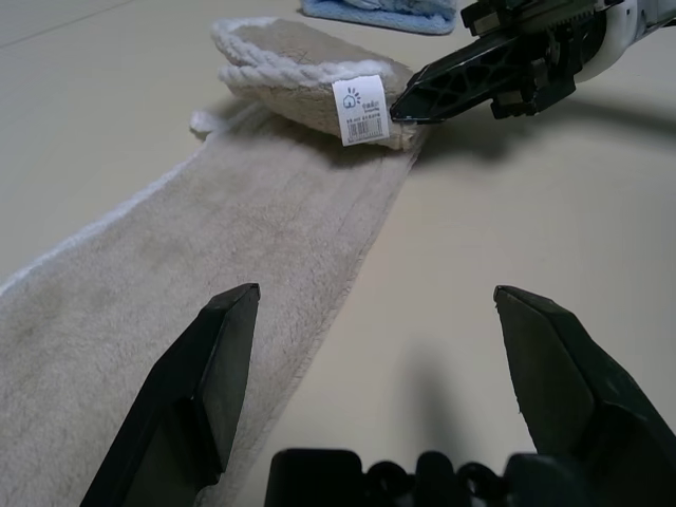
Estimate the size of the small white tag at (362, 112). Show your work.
Actual size ~ 3.6 cm
Edges: (356, 78), (368, 143)
Size in pixels = sqrt((368 - 356)**2 + (143 - 78)**2) = 66 px
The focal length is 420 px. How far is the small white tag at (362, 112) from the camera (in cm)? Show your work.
Depth = focal length * actual size / size in pixels = 420 * 3.6 / 66 = 22.9 cm
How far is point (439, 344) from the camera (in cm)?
17.9
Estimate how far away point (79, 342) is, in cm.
16.8
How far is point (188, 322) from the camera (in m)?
0.17
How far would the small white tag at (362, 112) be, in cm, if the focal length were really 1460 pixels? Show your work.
Depth = focal length * actual size / size in pixels = 1460 * 3.6 / 66 = 79.6 cm
